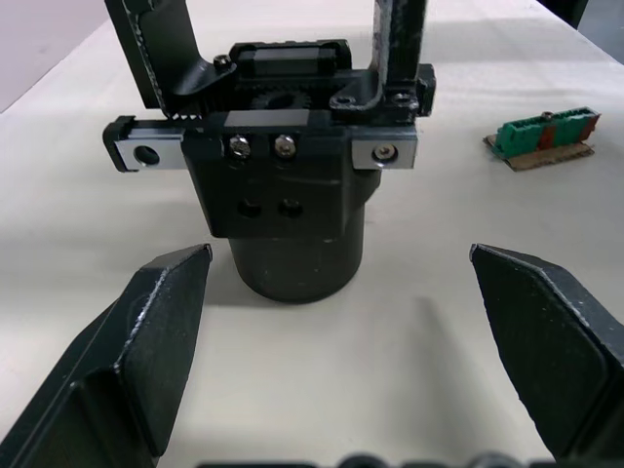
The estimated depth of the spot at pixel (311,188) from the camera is eighty-five millimetres.
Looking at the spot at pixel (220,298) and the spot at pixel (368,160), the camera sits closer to the spot at pixel (368,160).
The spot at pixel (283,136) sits eighty millimetres from the camera.
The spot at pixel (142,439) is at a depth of sixty-four millimetres.
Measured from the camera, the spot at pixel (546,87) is two hundred seventeen millimetres away.
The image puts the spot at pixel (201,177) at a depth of eighty-six millimetres.
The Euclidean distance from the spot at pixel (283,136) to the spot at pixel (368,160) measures twenty-two millimetres.
